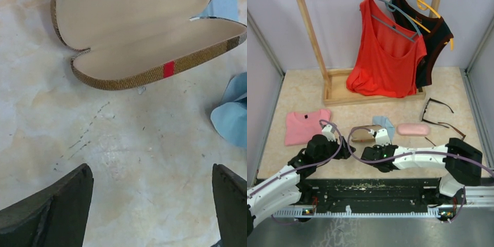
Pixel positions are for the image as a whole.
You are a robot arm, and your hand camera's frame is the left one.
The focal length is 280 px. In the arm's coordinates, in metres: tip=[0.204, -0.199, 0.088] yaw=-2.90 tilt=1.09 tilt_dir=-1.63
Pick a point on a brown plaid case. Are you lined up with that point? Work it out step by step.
Brown plaid case: at (134, 25)
Going straight down, the gripper lands at: (105, 173)
Gap right in the picture ~ 0.020 m
Gap up in the picture ~ 0.127 m
Picture right, in the arm's axes = (cos(yaw), sin(yaw)) = (cos(-2.90), sin(-2.90)) = (-0.971, -0.239)
Picture up, in the arm's axes = (-sin(yaw), cos(yaw)) = (0.239, -0.971)
Move = gap right * picture right + gap up * picture up = 0.020 * (-0.971, -0.239) + 0.127 * (0.239, -0.971) = (0.011, -0.128) m
Goal = tip + move = (0.204, -0.199) + (0.011, -0.128) = (0.215, -0.327) m
Distance to move = sqrt(0.011**2 + (-0.128)**2) = 0.128 m
Lined up (within 0.02 m)? 0.128 >= 0.02, so no
